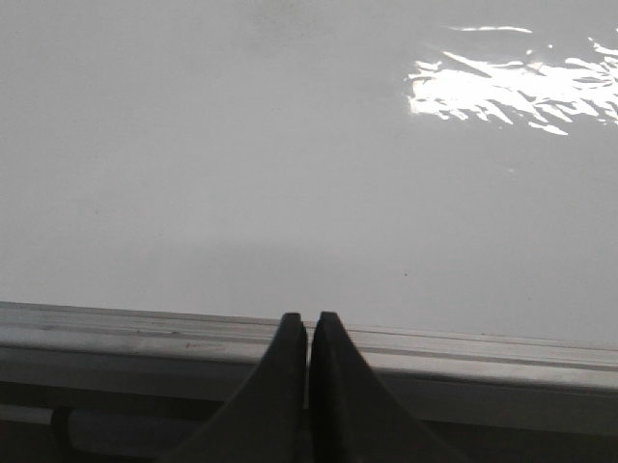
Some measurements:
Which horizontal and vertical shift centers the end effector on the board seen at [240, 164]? Left: 3.1 cm and up: 1.3 cm.
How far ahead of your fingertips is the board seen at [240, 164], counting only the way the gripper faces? Approximately 12.7 cm.
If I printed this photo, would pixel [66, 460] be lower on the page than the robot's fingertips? Yes.
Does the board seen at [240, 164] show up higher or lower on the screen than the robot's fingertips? Higher.
